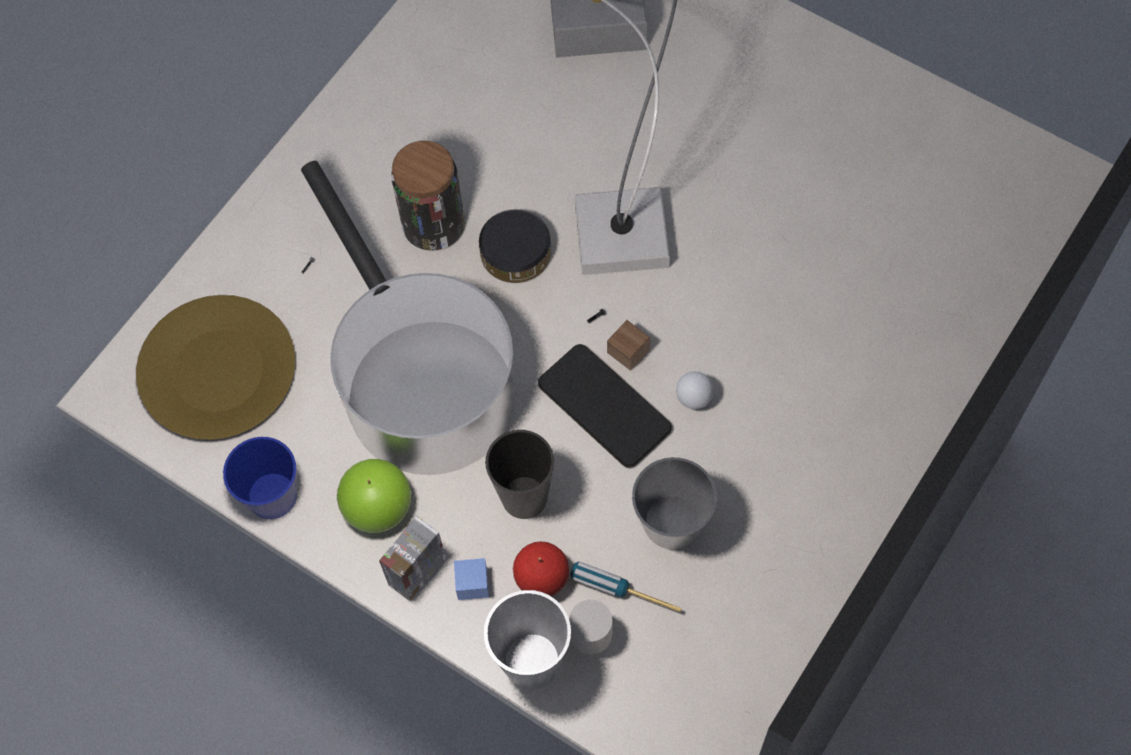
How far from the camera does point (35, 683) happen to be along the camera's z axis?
271.0cm

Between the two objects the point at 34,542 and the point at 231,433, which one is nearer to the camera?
the point at 231,433

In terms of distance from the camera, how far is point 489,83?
2.168 metres

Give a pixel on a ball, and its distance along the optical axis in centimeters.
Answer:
[694,390], 194.1 centimeters

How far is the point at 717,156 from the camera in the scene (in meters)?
2.115

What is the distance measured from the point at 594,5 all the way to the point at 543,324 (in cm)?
41.9

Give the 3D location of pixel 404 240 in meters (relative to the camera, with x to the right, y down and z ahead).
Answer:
(-0.194, -0.165, 2.077)

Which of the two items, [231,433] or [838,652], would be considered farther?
[231,433]

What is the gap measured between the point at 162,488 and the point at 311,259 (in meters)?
0.918

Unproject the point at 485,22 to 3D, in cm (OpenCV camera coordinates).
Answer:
(-10.2, -45.3, 220.6)

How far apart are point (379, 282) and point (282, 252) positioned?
0.206 m

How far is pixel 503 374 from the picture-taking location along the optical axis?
199.6 centimetres

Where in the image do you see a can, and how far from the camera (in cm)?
(514, 246), 203.0 cm

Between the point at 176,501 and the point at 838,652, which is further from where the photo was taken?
the point at 176,501

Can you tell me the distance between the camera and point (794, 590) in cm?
188.4

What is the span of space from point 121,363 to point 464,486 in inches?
17.11

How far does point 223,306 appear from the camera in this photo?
203.0 centimetres

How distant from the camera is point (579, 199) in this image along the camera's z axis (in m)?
2.061

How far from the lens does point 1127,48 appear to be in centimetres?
315.4
